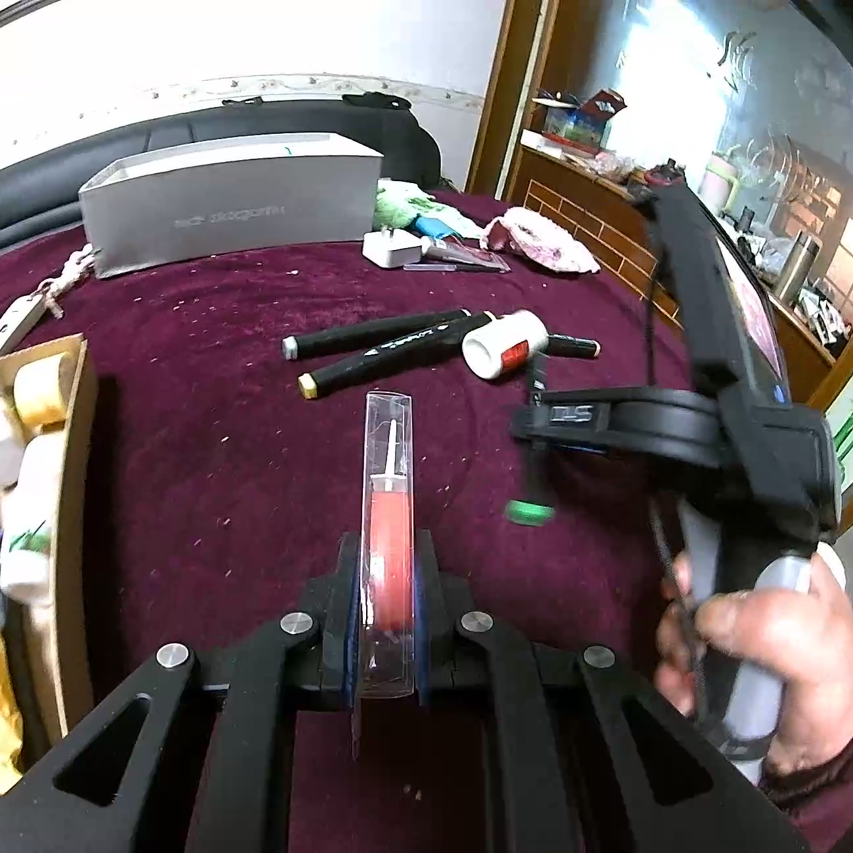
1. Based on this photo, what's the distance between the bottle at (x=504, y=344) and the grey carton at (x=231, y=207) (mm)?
267
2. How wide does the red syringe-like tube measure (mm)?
14
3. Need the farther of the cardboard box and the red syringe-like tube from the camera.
cardboard box
